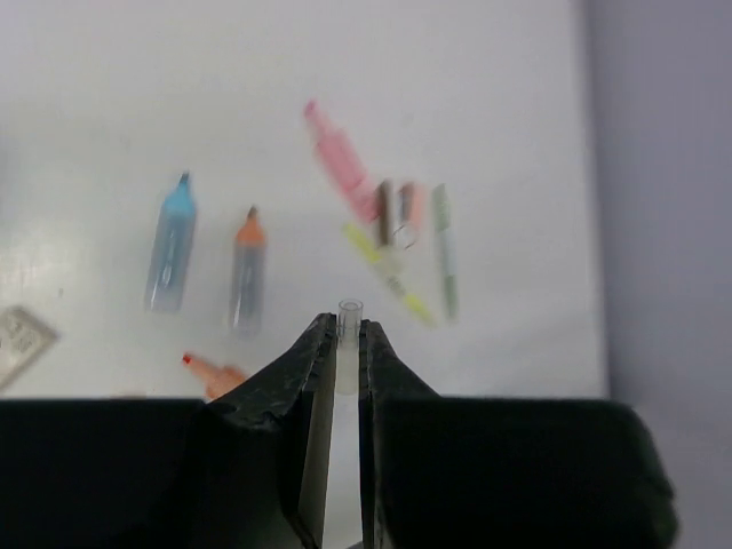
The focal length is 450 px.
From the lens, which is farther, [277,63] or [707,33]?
[707,33]

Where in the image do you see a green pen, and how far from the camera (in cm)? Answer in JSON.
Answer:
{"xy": [444, 254], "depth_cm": 47.0}

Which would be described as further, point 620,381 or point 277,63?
point 620,381

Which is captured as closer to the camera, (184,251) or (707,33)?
(184,251)

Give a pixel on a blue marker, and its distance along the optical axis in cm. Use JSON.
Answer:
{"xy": [172, 246], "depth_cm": 33.0}

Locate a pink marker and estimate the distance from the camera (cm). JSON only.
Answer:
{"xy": [340, 162], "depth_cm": 40.0}

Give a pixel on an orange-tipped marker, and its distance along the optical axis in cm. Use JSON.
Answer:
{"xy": [245, 272], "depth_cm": 35.6}

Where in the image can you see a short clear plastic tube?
(349, 311)

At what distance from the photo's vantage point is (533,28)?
533 millimetres

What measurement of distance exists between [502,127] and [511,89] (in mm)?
49

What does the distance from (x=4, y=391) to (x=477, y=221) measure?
1.425 ft

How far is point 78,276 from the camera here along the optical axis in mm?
308

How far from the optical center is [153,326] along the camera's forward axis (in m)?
0.33

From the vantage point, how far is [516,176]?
1.717 ft

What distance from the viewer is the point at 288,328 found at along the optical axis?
0.39m

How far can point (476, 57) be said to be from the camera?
0.49m

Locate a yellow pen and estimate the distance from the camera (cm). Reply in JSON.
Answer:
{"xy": [389, 271], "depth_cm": 43.7}

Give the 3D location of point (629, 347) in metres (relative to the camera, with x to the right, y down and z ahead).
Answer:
(0.374, 0.097, 0.632)

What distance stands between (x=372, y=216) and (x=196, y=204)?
6.11 inches

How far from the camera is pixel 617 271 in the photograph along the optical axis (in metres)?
0.63

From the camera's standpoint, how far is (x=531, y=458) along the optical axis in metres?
0.03

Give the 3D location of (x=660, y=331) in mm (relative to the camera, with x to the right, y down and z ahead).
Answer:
(392, 70, 593)

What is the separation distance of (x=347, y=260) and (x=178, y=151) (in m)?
0.17
